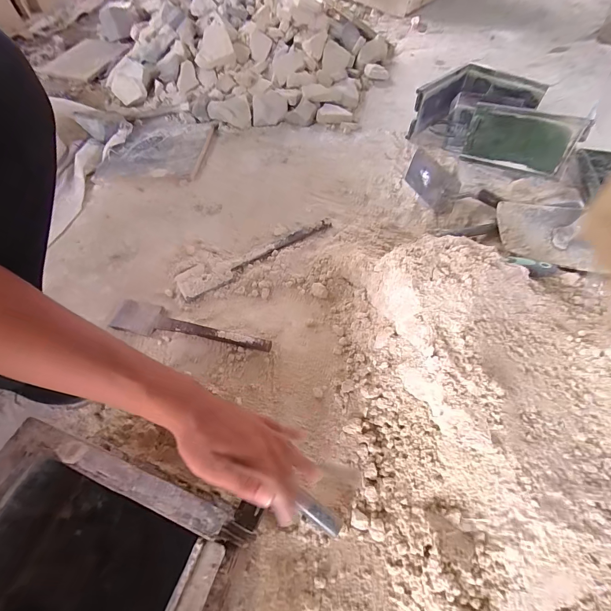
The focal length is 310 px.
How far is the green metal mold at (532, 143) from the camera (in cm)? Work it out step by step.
Edges: (470, 123), (576, 143)
Real span across the line of sight ≈ 23.5 cm
Apparent span = sqrt((576 - 470)^2 + (143 - 123)^2) = 108 px
Depth = focal length * real span / apparent span = 310 * 23.5 / 108 = 67.5 cm
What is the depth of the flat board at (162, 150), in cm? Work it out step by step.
Edges: (100, 164), (204, 163)
Real span across the line of sight ≈ 27.5 cm
Apparent span = sqrt((204 - 100)^2 + (164 - 163)^2) = 104 px
Depth = focal length * real span / apparent span = 310 * 27.5 / 104 = 82.0 cm
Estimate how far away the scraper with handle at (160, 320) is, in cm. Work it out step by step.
Edges: (115, 313), (271, 346)
Real span across the line of sight ≈ 26.4 cm
Apparent span = sqrt((271 - 115)^2 + (346 - 313)^2) = 159 px
Depth = focal length * real span / apparent span = 310 * 26.4 / 159 = 51.5 cm
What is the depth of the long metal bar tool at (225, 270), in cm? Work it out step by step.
Edges: (177, 291), (326, 219)
Real span across the line of sight ≈ 31.9 cm
Apparent span = sqrt((326 - 177)^2 + (291 - 219)^2) = 165 px
Depth = focal length * real span / apparent span = 310 * 31.9 / 165 = 59.9 cm
